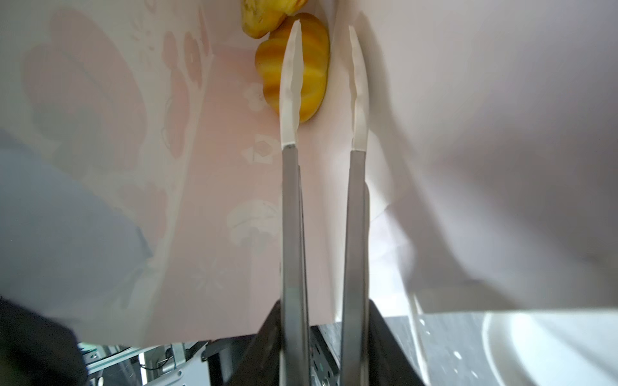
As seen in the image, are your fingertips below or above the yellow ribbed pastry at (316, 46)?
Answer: Below
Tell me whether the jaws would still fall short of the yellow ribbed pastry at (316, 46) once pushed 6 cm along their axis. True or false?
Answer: True
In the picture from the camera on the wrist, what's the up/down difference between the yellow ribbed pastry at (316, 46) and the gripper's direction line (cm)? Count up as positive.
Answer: +10
